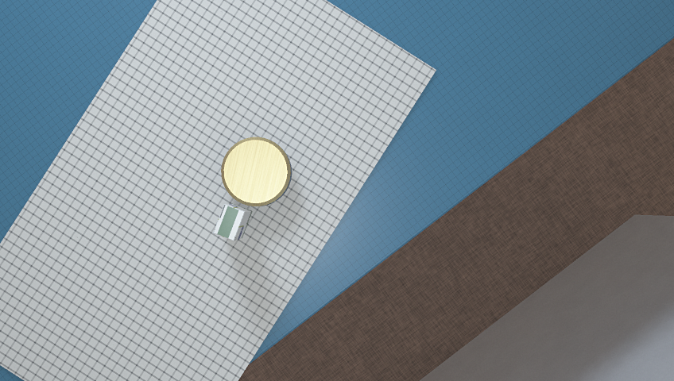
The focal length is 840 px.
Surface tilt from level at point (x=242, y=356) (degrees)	0°
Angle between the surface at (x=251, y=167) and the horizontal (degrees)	0°
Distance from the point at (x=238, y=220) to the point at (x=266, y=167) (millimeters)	87 mm
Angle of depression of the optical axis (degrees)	89°
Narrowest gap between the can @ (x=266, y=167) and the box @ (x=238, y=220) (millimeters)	5 mm
